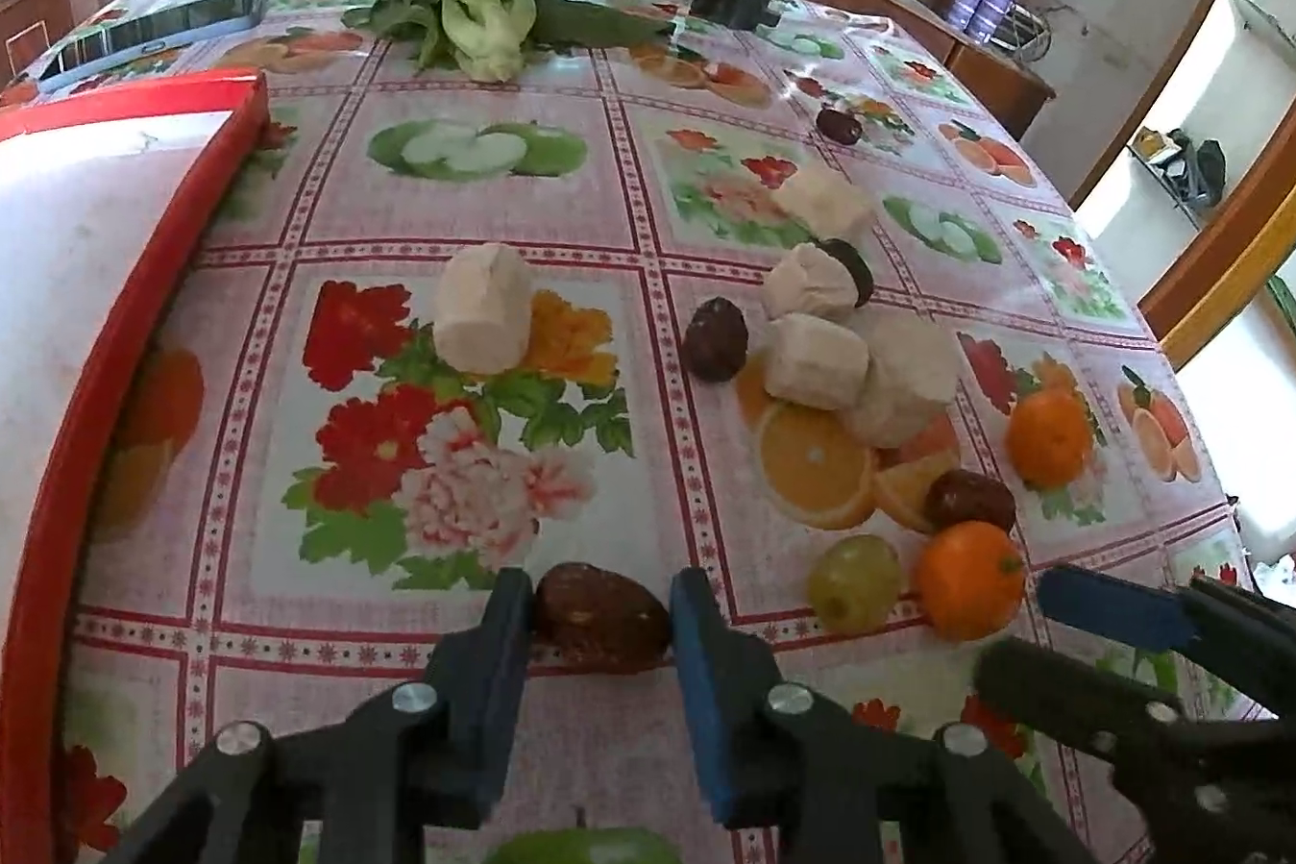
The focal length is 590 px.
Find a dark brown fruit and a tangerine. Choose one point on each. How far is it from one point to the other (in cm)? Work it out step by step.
Dark brown fruit: at (594, 614), depth ~ 10.9 cm
Tangerine: at (967, 580), depth ~ 12.8 cm
Offset across the image ~ 9.6 cm
Depth offset = 12.8 - 10.9 = 1.9 cm
Total distance = sqrt(offset across the image**2 + depth offset**2) = sqrt(9.6**2 + 1.9**2) = 9.8 cm
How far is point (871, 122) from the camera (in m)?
0.32
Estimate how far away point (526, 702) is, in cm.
11.5
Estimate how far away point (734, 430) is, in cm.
16.3
